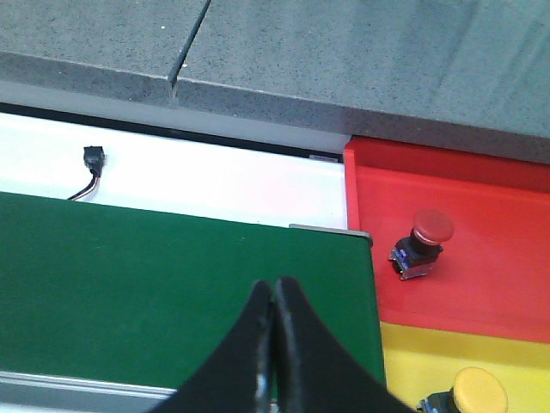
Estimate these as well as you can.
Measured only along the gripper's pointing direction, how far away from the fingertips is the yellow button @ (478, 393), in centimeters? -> Approximately 13.6 cm.
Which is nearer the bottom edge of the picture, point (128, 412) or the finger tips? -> Point (128, 412) is closer to the bottom edge than the finger tips.
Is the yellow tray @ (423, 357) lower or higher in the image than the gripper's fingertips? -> The yellow tray @ (423, 357) is lower in the image.
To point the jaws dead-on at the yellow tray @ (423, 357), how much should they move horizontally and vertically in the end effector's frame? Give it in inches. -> To line the gripper up with the yellow tray @ (423, 357) in its own frame, it should move 5.2 in to the right and 8.0 in down.
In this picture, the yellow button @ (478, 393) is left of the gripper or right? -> Right.
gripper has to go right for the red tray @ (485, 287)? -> yes
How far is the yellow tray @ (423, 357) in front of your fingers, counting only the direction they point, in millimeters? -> Something like 217 mm.
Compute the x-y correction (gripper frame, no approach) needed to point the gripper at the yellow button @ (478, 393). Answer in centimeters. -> It's 14.1 cm to the right and 16.5 cm down in the gripper's frame.
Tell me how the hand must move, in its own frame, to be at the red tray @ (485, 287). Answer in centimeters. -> Measured from the fingertips in the end effector's frame, the red tray @ (485, 287) lies 22.0 cm to the right, 17.7 cm down and 29.1 cm forward.
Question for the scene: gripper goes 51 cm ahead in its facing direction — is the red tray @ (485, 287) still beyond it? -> no
